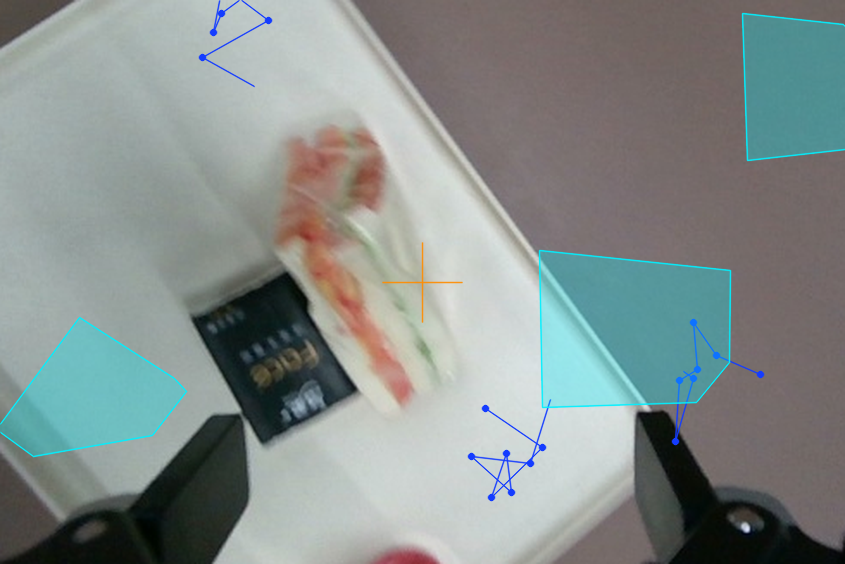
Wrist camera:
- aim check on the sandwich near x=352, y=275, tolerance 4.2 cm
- No.
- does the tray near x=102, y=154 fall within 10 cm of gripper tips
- No.
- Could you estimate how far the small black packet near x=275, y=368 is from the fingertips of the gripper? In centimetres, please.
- Something like 19.7 cm.
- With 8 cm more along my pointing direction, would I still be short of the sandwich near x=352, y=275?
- Yes.
